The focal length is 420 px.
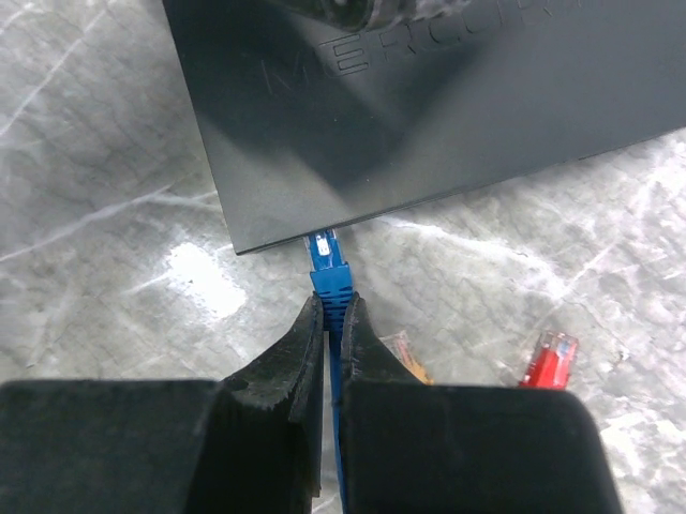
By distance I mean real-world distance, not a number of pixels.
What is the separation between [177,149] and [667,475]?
0.730 ft

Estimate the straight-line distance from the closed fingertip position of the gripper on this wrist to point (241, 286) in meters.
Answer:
0.04

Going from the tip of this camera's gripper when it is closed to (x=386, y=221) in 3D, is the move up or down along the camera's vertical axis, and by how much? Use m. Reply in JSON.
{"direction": "up", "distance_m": 0.031}

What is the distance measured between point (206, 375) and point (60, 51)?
0.424ft

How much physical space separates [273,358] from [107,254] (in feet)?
0.33

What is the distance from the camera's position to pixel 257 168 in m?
0.13

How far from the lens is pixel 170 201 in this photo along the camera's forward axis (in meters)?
0.15

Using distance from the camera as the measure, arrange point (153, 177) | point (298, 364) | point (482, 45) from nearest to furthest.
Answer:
point (298, 364), point (482, 45), point (153, 177)

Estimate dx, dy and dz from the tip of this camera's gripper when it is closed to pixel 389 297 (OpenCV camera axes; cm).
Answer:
(2.0, -0.3, 0.7)

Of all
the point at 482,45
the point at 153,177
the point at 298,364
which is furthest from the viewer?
the point at 153,177

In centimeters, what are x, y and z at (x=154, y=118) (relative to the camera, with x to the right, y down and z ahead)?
(-7.1, -5.0, 15.3)

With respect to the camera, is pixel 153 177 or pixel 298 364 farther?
pixel 153 177

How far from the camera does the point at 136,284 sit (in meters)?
0.15

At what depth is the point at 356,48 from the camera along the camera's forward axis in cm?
13.0

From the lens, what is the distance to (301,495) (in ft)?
0.25

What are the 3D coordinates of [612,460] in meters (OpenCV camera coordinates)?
(0.100, 0.079, 0.160)

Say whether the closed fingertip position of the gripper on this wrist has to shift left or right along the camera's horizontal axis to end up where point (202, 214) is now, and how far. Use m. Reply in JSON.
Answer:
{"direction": "left", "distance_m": 0.049}

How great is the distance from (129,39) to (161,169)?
0.05 meters

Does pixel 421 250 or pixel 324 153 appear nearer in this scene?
pixel 324 153

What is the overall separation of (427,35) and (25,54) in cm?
14.3

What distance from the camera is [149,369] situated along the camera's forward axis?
0.15m

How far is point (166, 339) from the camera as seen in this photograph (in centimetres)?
15.5

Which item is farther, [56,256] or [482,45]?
[56,256]

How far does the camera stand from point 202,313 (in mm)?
155

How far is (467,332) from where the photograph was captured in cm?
15.7

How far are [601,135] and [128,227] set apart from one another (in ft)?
0.54

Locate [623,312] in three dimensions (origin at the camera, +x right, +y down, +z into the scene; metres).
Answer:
(0.103, 0.022, 0.158)
